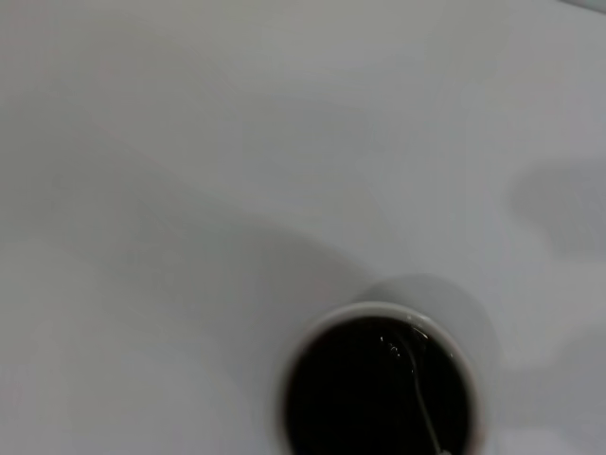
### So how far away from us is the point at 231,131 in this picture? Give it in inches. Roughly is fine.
13

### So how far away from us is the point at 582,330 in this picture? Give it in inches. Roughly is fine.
11

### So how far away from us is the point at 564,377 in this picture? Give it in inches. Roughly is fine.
11

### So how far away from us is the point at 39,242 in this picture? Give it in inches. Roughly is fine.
13

